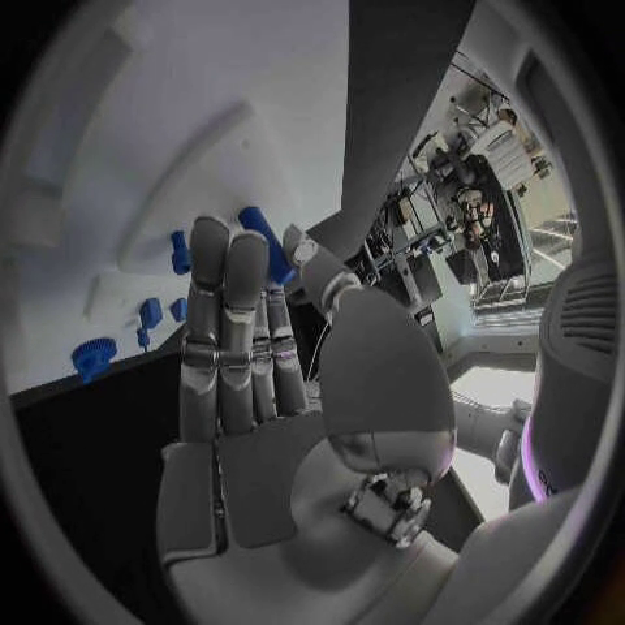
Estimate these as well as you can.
I want to know how far pixel (x=416, y=270) is from the camera. Use cm. Answer: 108.8 cm.
Please give distance of pixel (x=374, y=156) from pixel (x=337, y=134). Use cm. Answer: 6.4 cm.
In this picture, how far from the camera is pixel (x=445, y=344)? Use cm. Answer: 277.0 cm.
Can you estimate how far pixel (x=445, y=344) is from pixel (x=416, y=270)? Use cm. Answer: 267.0 cm.
Find which of pixel (x=271, y=145) and pixel (x=460, y=333) lies farther from the camera. Answer: Pixel (x=460, y=333).
